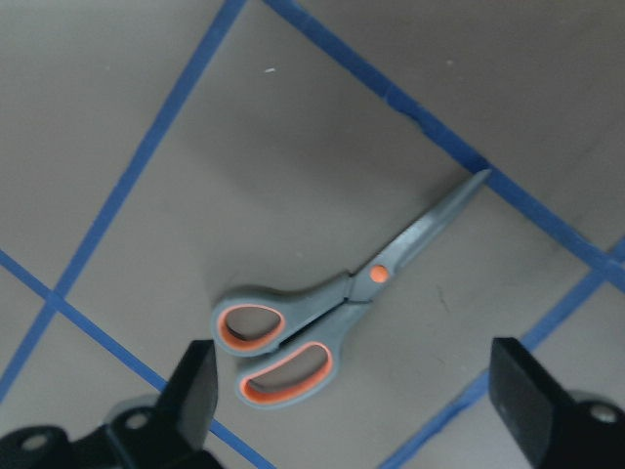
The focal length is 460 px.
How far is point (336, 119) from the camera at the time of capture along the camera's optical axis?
246 mm

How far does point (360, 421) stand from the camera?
0.959 feet

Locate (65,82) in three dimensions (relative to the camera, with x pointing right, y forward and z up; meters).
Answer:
(-0.146, 0.262, 0.087)

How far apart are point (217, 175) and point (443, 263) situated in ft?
0.454

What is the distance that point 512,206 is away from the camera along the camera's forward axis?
0.243 meters

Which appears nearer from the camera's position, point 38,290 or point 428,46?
point 428,46

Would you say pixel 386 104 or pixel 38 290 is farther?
pixel 38 290

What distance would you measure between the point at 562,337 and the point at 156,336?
24.9 cm

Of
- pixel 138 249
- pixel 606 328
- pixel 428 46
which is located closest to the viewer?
pixel 428 46

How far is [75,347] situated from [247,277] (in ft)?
0.454

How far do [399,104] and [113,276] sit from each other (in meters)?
0.205

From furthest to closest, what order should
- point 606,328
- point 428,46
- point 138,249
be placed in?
point 138,249 > point 606,328 > point 428,46

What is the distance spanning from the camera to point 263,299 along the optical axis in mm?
273

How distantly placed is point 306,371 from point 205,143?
0.502ft

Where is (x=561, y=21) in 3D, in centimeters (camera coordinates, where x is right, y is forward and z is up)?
(11.6, 21.9, 10.2)

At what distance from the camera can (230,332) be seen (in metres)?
0.286

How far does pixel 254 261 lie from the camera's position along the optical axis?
273mm

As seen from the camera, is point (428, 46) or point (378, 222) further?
point (378, 222)

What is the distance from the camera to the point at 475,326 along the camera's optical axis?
0.264m

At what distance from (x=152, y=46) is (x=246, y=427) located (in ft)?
0.793

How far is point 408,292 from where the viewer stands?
10.39 inches

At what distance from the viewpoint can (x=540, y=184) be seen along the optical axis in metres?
0.239

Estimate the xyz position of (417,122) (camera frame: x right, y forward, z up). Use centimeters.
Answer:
(5.1, 24.0, 5.8)
